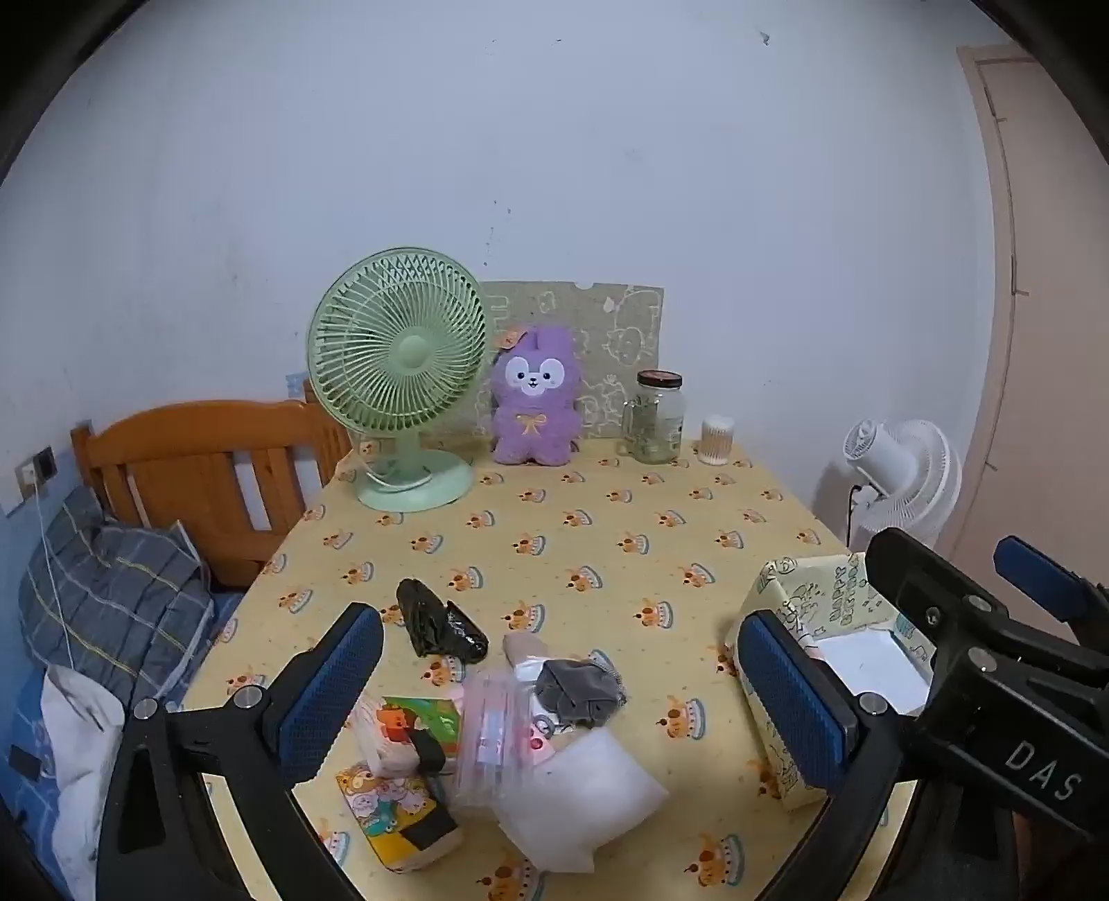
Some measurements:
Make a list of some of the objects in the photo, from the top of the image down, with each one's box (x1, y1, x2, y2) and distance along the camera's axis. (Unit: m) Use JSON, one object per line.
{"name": "green electric fan", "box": [308, 247, 489, 512], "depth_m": 0.420}
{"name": "gray cloth", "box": [434, 281, 663, 437], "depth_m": 0.697}
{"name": "purple plush toy", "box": [491, 326, 582, 466], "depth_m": 0.681}
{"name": "glass jar", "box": [622, 369, 686, 464], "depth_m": 0.656}
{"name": "cotton swab container", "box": [697, 414, 735, 466], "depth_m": 0.689}
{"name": "white electric fan", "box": [844, 419, 961, 546], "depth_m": 0.631}
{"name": "patterned storage box", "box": [726, 554, 934, 810], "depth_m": 0.280}
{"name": "black plastic bag", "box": [396, 579, 489, 664], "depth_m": 0.347}
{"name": "white foam sheet", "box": [816, 629, 929, 714], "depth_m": 0.265}
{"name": "gray cloth", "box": [535, 660, 626, 726], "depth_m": 0.259}
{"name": "white foam sheet", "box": [496, 728, 669, 873], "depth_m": 0.205}

